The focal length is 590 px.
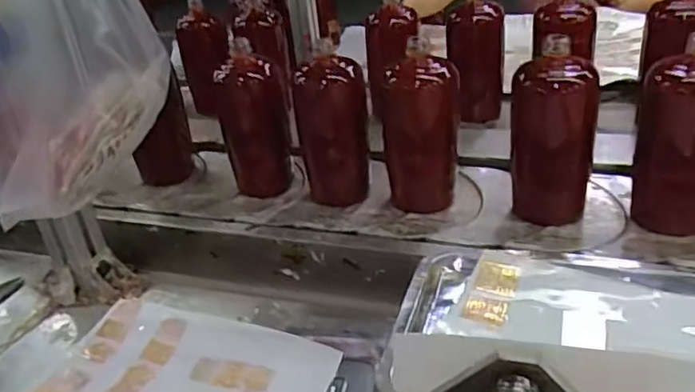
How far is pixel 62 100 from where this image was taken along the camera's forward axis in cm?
46.8

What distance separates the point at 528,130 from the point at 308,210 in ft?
0.876

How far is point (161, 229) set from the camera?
0.683 metres

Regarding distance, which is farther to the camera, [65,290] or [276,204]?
[276,204]

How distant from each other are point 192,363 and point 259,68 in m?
0.343

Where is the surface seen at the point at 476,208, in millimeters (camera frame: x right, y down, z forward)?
(148, 14, 681)

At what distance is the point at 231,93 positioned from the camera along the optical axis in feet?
2.238

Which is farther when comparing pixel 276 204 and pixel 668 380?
pixel 276 204

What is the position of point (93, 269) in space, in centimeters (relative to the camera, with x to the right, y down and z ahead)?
(-26.5, 7.6, 61.8)

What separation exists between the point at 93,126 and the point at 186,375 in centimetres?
22.3

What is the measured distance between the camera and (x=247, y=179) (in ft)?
2.413

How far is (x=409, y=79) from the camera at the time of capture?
2.023 ft

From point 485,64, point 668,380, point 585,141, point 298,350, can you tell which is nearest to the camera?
point 668,380

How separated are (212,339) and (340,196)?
236mm

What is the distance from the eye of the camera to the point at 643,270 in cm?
50.7

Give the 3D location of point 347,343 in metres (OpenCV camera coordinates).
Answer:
(0.000, 0.130, 0.524)

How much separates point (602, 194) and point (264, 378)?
0.424 meters

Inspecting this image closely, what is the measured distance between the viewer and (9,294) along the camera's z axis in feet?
2.116

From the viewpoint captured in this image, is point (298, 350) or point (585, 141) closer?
point (298, 350)

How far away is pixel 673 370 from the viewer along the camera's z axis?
37.1 centimetres

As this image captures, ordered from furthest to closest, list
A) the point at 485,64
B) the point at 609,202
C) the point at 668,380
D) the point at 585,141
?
the point at 485,64
the point at 609,202
the point at 585,141
the point at 668,380

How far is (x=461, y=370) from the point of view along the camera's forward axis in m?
0.341

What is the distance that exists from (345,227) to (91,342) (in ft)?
0.912
